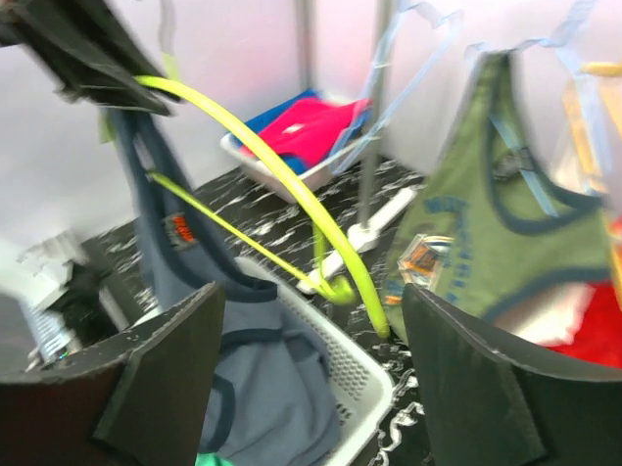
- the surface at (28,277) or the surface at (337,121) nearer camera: the surface at (28,277)
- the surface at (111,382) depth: 61 millimetres
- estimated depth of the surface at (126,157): 389 millimetres
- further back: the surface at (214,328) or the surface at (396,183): the surface at (396,183)
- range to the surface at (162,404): 81 millimetres
